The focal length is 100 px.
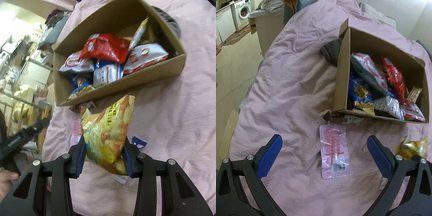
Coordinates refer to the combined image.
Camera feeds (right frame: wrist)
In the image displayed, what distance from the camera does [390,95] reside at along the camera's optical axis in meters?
0.20

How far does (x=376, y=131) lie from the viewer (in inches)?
8.97

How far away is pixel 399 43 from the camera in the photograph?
0.58 meters

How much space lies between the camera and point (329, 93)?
246 mm

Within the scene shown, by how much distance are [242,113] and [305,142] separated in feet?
0.51

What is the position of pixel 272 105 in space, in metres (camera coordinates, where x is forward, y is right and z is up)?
(0.190, -0.104, 0.004)

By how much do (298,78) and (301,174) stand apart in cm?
22.2

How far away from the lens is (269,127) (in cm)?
18.1

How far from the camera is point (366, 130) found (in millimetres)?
225

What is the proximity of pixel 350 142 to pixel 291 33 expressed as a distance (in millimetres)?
375

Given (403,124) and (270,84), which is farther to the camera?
(403,124)

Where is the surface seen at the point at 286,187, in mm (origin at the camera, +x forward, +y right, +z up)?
(140, -69, -148)

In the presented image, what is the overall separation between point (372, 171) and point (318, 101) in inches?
8.13

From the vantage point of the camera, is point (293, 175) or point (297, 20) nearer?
point (293, 175)

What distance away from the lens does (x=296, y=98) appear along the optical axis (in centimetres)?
21.7

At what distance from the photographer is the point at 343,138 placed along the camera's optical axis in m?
0.21

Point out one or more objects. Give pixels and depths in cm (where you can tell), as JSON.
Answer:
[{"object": "box", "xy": [340, 78]}, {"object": "pink packet", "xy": [334, 149], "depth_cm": 19.4}, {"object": "grey cloth", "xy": [332, 49], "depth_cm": 28.3}, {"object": "brown bar wrapper", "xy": [340, 119], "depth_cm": 20.4}]
